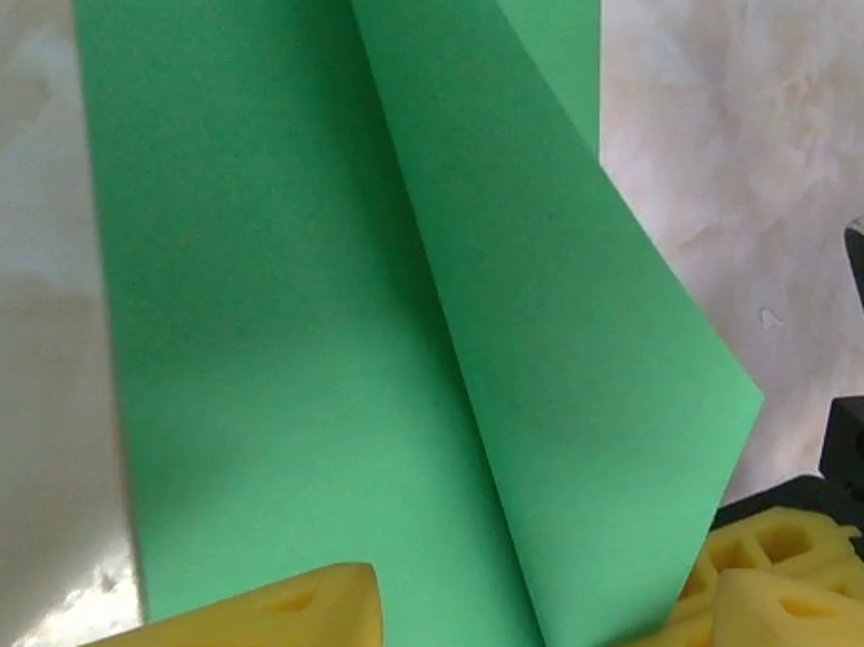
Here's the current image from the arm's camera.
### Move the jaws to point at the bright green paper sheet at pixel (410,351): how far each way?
Left: 0.9 inches; up: 0.4 inches

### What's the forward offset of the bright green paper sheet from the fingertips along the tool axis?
1.9 inches

